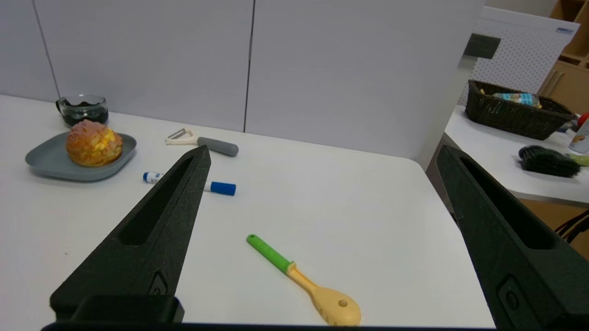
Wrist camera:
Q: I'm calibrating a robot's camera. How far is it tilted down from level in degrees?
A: 32 degrees
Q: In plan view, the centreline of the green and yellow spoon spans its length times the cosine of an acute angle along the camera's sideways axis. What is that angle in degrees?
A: 39 degrees
